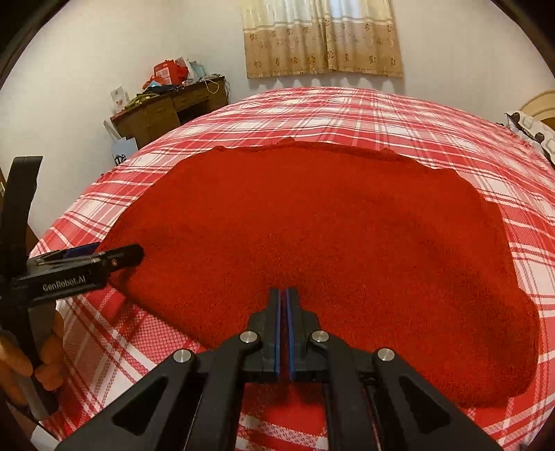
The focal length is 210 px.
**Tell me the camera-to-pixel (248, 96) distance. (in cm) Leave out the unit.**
193.5

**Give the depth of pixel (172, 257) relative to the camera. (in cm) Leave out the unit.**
15.2

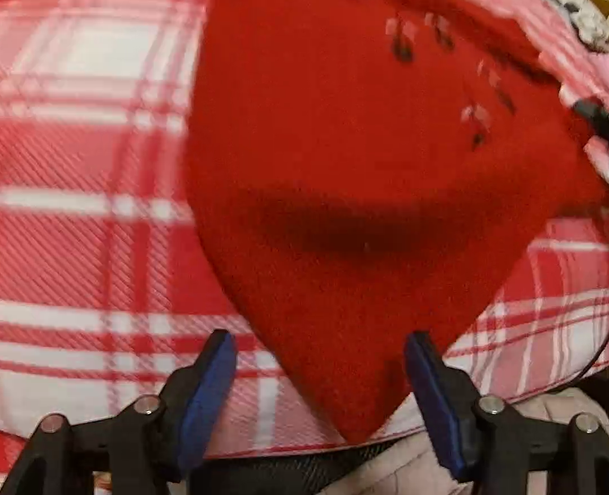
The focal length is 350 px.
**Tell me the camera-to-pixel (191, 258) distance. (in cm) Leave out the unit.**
11.5

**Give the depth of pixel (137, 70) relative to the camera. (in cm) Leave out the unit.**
12.6

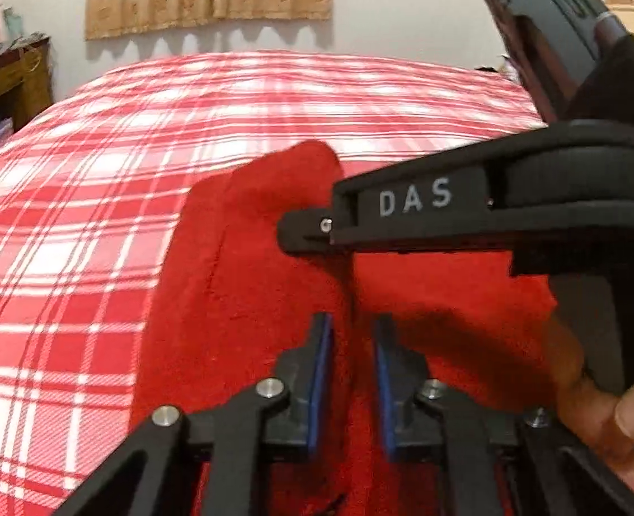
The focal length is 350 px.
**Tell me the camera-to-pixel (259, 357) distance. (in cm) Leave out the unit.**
11.5

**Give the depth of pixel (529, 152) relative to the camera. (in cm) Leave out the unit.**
5.2

